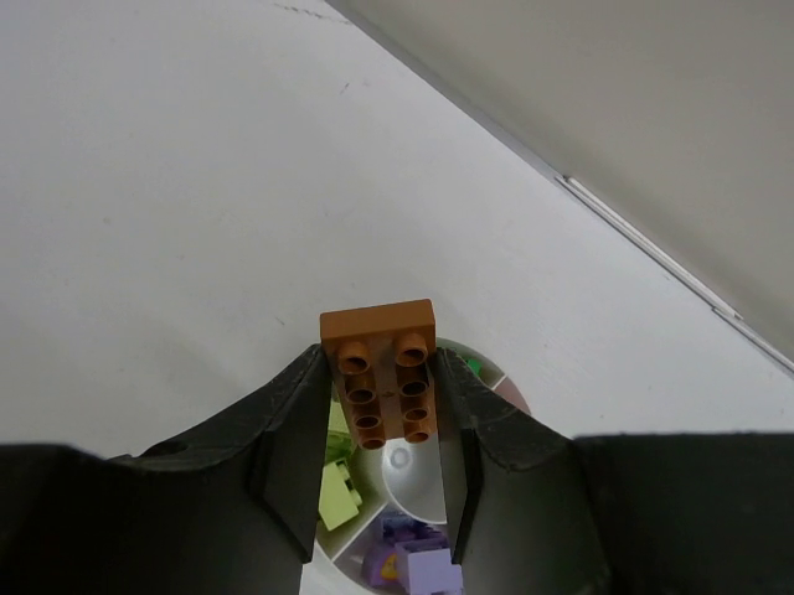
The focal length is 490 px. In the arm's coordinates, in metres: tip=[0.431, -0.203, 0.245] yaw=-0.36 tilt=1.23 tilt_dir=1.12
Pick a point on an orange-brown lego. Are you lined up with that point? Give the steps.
Orange-brown lego: pixel (379, 347)
Going straight down, the gripper lands at: (381, 357)
Gap right in the image ≈ -0.004 m
Gap up in the image ≈ 0.000 m
Image right, in the arm's axes = (cos(yaw), sin(yaw)) = (cos(-0.36), sin(-0.36)) = (0.936, -0.352)
Image up, in the arm's axes = (-sin(yaw), cos(yaw)) = (0.352, 0.936)
Move = gap right × image right + gap up × image up = -0.004 × (0.936, -0.352) + 0.000 × (0.352, 0.936) = (-0.004, 0.001) m
Target = tip + move = (0.431, -0.203) + (-0.004, 0.001) = (0.427, -0.202) m
Length of the move = √((-0.004)² + 0.001²) = 0.004 m
Lined up (within 0.02 m)? 0.004 < 0.02, so yes
